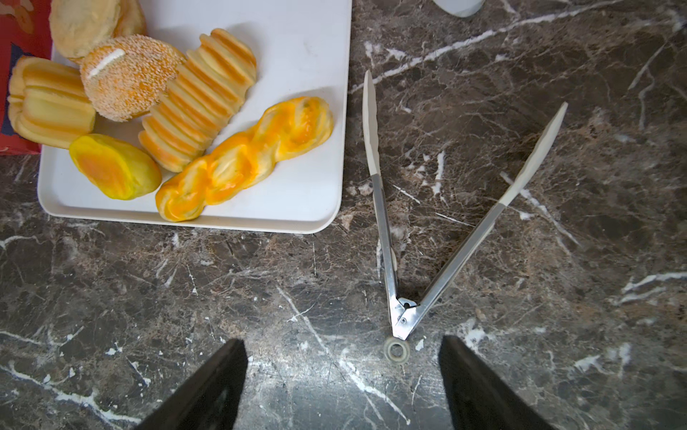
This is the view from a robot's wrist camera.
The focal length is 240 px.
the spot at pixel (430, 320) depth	22.6 cm
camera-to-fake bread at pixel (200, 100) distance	23.7 cm
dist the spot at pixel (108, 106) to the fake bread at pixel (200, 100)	9.9 cm
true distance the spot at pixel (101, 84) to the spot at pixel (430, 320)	38.1 cm
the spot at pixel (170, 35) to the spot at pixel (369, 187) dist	29.4 cm
